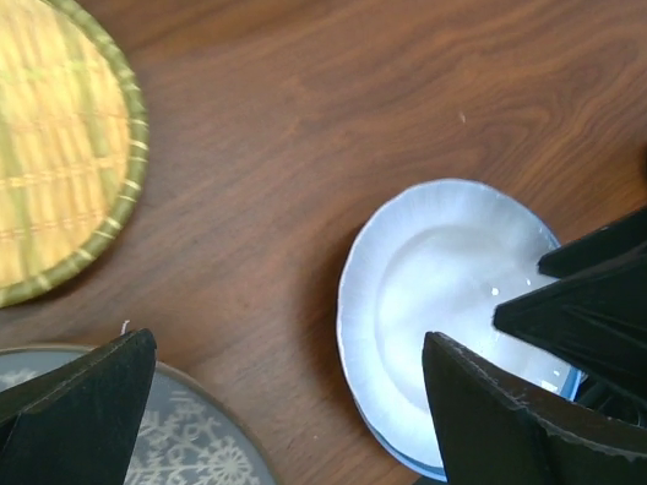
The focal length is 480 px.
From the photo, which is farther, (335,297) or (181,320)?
(335,297)

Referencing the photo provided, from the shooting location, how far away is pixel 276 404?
0.295 meters

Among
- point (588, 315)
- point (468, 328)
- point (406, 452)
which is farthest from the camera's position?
point (468, 328)

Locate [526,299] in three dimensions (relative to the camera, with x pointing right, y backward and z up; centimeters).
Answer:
(9.6, -22.7, -2.7)

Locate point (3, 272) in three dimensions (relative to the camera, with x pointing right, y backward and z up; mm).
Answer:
(-154, -224, -14)

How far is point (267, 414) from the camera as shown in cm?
29.3

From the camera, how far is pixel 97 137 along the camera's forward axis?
25.1cm

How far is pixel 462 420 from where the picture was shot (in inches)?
4.25

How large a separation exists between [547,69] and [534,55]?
0.016 metres

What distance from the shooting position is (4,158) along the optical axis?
0.239m

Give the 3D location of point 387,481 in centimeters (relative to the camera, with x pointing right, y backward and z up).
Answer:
(4.4, -31.6, -16.2)

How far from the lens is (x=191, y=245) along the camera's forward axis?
11.39 inches

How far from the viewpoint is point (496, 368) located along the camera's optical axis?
0.361 ft

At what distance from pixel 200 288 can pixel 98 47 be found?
0.469 ft

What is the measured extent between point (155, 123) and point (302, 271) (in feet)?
0.423

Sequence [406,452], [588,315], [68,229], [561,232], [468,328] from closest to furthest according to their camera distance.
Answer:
[588,315] < [68,229] < [406,452] < [468,328] < [561,232]

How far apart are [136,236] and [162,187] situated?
3.3 centimetres

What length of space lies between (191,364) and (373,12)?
0.915ft

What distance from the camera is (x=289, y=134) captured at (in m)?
0.322

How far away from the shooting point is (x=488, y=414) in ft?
0.305

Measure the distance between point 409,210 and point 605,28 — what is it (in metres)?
0.307

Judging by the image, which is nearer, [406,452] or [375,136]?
[406,452]

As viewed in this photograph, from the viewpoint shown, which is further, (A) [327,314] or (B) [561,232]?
(B) [561,232]
